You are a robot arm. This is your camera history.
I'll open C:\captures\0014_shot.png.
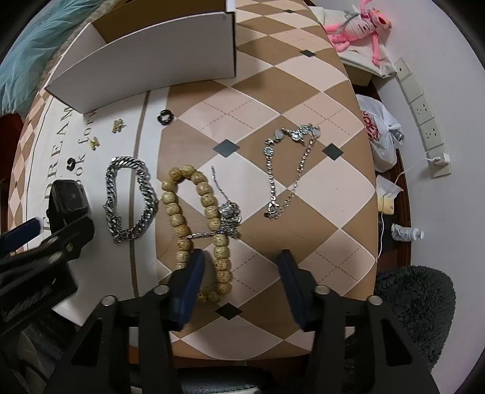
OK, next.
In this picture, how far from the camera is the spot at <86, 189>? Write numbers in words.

Thirteen centimetres

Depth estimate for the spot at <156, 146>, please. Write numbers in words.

Thirteen centimetres

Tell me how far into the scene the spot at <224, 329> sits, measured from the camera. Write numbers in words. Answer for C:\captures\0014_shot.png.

Twelve centimetres

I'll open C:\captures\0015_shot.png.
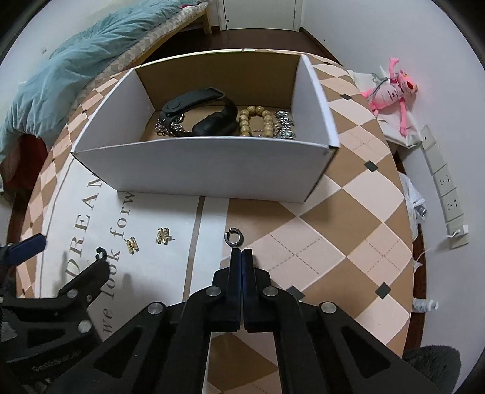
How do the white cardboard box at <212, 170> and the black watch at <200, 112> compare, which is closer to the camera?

The white cardboard box

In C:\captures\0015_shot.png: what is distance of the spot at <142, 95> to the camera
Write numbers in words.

Sixteen centimetres

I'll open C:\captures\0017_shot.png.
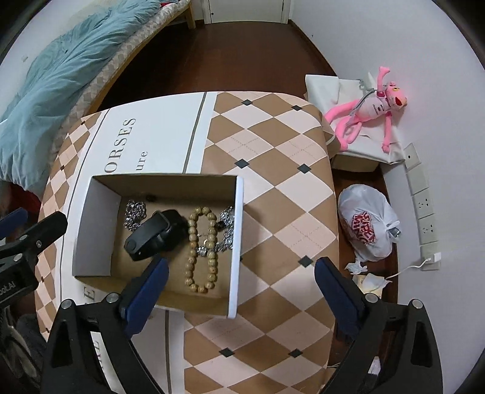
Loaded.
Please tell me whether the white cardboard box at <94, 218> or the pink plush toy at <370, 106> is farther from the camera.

The pink plush toy

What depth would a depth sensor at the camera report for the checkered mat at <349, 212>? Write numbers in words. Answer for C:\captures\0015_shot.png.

Fourteen centimetres

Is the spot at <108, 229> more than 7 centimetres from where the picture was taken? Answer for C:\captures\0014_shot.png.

Yes

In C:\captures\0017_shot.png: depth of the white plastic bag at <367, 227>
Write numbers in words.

Forty-seven centimetres

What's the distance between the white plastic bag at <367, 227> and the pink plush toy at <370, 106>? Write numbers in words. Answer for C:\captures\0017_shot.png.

Forty-four centimetres

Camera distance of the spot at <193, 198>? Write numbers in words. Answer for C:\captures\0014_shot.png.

Thirteen centimetres

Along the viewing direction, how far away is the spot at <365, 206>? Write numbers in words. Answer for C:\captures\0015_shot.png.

Fourteen centimetres

